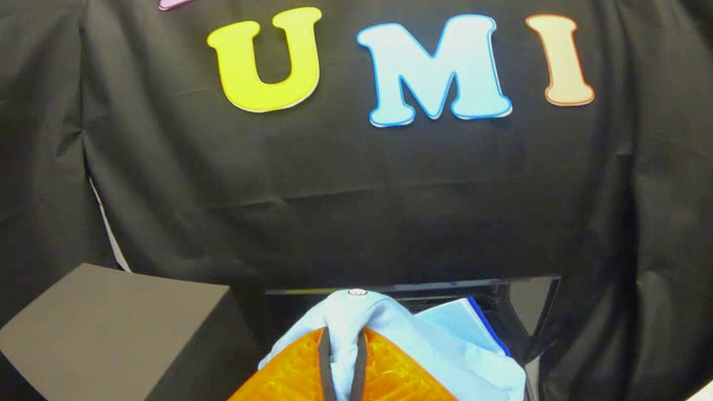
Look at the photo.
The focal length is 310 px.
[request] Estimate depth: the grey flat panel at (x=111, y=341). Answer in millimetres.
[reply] ~230 millimetres.
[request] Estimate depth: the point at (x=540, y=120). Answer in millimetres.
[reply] ~716 millimetres.
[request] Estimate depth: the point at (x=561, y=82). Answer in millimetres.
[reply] ~660 millimetres.
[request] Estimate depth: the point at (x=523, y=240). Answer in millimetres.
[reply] ~838 millimetres.
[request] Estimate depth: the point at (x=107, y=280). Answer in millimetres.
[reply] ~369 millimetres.
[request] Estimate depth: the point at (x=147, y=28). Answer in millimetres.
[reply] ~641 millimetres.
